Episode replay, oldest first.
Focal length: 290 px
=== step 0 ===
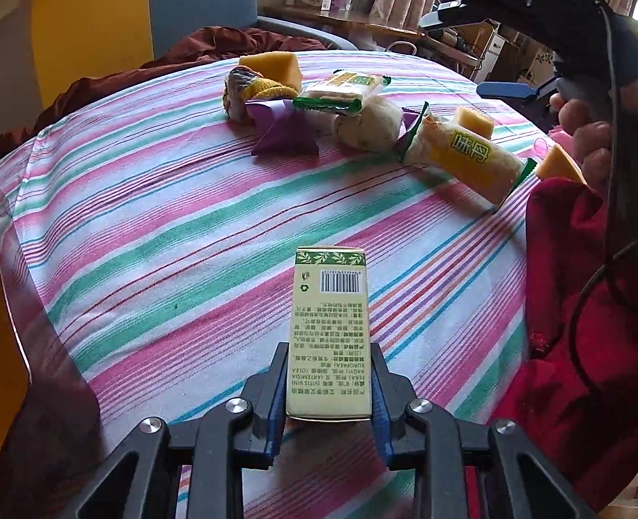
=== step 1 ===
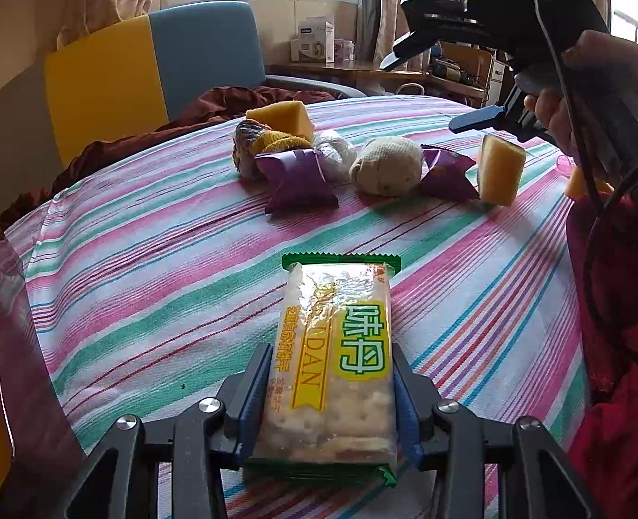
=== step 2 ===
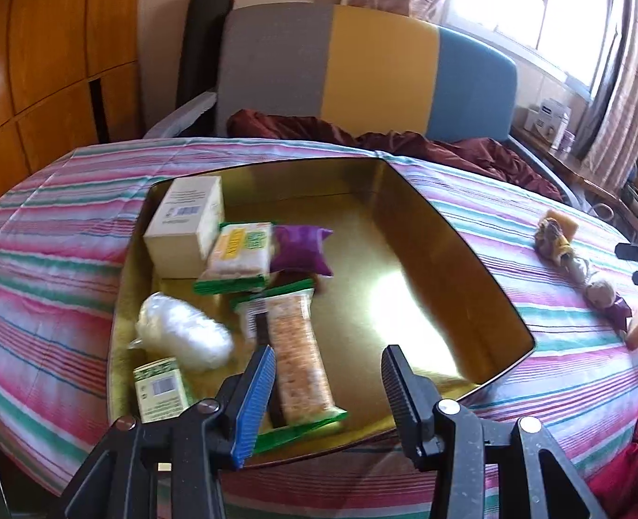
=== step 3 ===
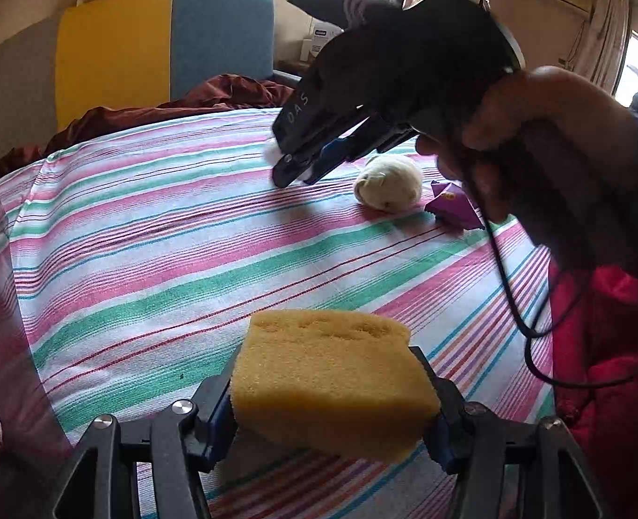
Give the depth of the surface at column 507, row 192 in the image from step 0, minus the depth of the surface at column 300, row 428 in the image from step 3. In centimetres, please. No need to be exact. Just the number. 13
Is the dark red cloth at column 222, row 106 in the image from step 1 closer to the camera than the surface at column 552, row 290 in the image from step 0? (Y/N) N
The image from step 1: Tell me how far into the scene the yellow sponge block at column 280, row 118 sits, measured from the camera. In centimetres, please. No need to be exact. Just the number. 26
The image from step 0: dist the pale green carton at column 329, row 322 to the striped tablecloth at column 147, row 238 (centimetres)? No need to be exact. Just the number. 13
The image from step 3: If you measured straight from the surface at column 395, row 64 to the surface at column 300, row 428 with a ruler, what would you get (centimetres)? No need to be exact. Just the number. 14
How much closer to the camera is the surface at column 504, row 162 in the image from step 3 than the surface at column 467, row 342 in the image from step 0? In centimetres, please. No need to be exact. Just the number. 4
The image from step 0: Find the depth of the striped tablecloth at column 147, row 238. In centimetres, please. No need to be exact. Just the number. 16
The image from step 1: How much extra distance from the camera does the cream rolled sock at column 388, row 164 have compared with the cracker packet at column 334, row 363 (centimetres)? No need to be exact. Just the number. 11
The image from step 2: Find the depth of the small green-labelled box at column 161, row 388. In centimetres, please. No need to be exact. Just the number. 13
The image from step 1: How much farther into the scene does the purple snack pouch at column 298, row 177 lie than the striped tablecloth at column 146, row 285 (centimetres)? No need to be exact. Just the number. 5
